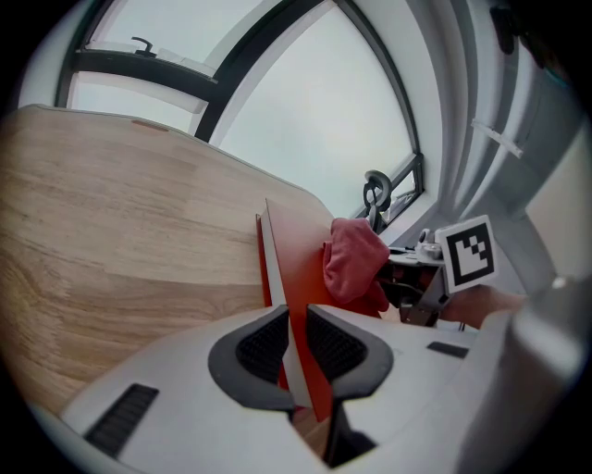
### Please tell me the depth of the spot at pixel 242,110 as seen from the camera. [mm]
555 mm

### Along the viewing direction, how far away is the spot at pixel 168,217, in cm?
12.3 cm

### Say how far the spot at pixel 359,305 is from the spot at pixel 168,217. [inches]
9.7 in

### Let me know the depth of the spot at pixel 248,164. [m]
0.398 m

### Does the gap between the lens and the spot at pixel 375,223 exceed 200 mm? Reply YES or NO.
YES

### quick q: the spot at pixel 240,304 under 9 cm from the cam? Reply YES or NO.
NO

